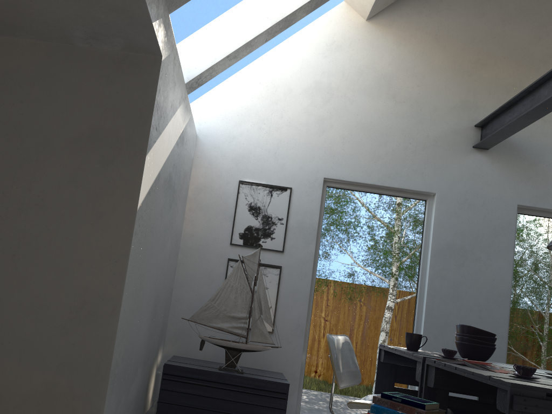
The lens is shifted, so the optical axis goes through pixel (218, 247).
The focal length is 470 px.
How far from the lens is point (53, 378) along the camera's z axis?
2.29 m

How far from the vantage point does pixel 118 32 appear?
7.47 feet

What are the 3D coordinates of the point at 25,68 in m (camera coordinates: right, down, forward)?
(-1.00, -0.94, 2.47)

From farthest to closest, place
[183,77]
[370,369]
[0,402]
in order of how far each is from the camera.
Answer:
[370,369] → [183,77] → [0,402]

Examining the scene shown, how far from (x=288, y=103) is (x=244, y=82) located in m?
0.44

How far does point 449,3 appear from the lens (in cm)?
431

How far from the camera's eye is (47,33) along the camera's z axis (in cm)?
240

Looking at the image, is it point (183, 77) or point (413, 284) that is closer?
point (183, 77)

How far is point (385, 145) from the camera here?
4186 mm

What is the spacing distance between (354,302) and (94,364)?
2.58 meters

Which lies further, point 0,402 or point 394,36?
point 394,36

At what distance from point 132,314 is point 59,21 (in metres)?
1.51

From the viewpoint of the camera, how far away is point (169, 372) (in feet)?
11.2

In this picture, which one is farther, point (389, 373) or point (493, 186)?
point (493, 186)

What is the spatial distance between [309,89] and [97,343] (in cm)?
309

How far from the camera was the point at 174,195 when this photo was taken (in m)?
3.47

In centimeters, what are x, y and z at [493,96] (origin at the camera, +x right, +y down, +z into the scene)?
(247, -134, 420)

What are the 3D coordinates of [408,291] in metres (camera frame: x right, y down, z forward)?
(1.66, 0.39, 4.13)

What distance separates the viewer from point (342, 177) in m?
4.17

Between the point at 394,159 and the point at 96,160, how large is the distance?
2.83 metres

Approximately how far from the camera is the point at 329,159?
4.19 m

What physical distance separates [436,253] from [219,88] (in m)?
2.39

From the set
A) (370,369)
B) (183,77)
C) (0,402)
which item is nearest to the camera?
(0,402)
